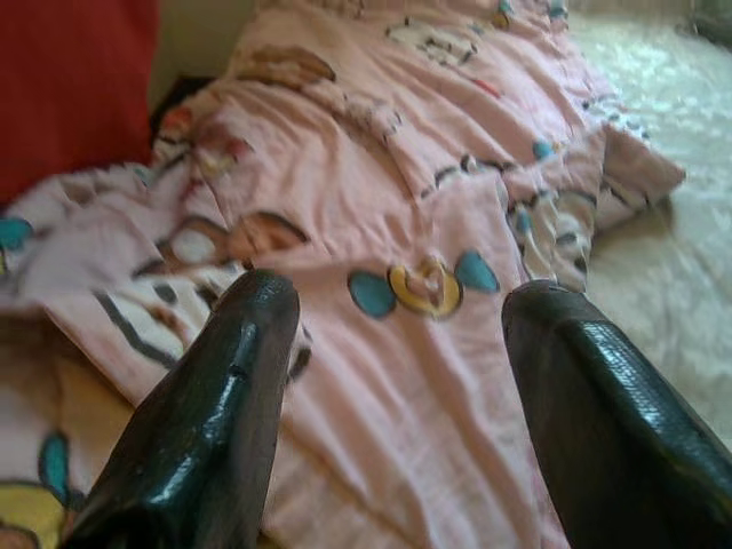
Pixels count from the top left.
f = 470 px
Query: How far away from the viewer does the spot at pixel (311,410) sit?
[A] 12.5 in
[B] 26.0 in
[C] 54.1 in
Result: [A] 12.5 in
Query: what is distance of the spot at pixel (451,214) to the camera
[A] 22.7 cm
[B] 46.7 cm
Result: [B] 46.7 cm
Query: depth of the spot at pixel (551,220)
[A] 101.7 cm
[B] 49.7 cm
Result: [B] 49.7 cm
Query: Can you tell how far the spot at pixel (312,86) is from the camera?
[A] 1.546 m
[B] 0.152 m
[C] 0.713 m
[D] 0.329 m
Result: [C] 0.713 m
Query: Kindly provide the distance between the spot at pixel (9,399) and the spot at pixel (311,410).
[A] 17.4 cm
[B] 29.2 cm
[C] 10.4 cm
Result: [A] 17.4 cm
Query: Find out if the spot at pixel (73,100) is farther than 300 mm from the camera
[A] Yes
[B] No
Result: [A] Yes
